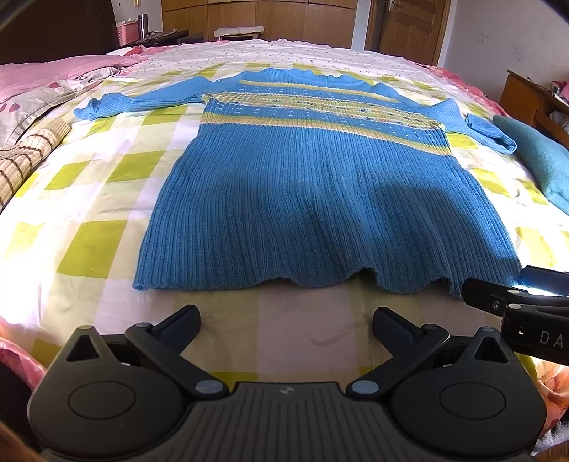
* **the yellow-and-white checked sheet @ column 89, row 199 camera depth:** 20.5 cm
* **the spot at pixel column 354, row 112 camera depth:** 32.6 cm
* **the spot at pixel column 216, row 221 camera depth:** 18.0 cm
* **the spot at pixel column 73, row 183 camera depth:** 22.1 cm
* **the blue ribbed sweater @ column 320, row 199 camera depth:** 20.0 cm
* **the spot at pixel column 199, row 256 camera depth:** 16.5 cm
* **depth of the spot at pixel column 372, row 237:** 17.9 cm
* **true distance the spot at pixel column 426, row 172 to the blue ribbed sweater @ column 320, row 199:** 14.5 cm
